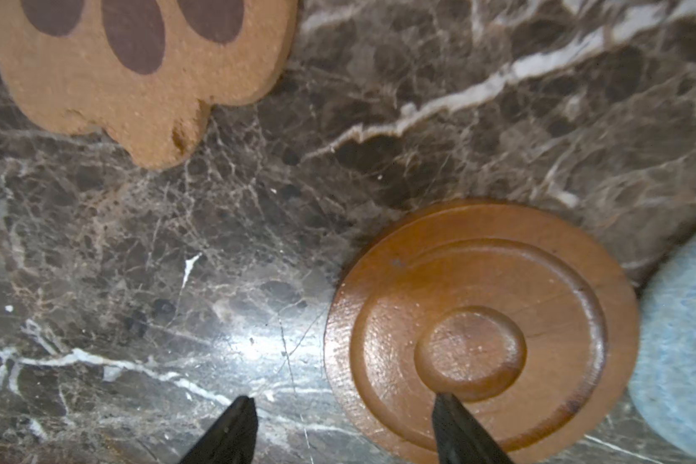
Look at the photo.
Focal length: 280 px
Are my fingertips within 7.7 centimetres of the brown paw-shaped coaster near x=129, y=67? no
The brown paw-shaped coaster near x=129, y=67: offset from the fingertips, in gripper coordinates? 6.8 centimetres to the left; 9.6 centimetres up; 4.4 centimetres forward
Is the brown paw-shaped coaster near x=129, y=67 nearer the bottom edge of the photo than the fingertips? no
